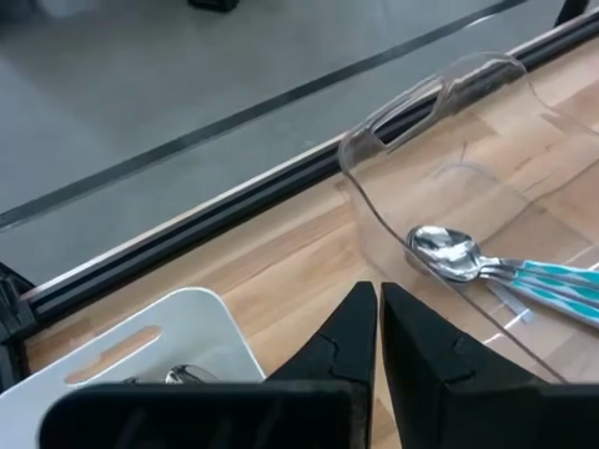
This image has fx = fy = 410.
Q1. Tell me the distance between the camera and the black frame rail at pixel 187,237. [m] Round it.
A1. 0.35

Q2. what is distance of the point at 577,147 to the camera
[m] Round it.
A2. 0.37

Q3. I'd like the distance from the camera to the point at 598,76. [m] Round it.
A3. 0.42

